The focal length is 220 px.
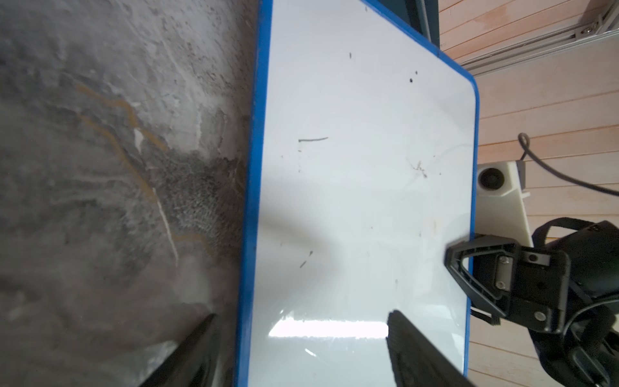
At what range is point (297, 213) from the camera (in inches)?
4.60

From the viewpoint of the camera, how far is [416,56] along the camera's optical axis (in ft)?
0.548

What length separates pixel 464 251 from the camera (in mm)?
194

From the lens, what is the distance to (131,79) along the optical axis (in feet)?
0.249

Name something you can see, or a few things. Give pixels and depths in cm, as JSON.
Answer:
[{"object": "blue-rimmed whiteboard", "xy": [361, 167], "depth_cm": 14.0}]

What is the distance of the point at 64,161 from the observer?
0.205ft

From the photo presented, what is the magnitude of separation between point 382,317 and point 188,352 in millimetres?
126

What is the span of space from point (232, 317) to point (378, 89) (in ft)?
0.509

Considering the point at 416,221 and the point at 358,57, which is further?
the point at 416,221

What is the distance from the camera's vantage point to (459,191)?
0.200m

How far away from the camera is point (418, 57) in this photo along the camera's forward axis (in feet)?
0.552

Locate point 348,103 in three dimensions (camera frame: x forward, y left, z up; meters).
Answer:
(0.134, -0.028, 0.055)

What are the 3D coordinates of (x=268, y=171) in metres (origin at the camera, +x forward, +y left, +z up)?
(0.108, 0.018, 0.012)

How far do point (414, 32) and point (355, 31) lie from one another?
0.218 ft

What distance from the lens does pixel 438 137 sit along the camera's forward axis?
0.184 meters

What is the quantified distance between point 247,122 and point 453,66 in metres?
0.199

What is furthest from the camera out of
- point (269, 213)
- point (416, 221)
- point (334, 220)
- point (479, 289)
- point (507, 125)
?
point (507, 125)

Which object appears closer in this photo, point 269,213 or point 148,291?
point 148,291
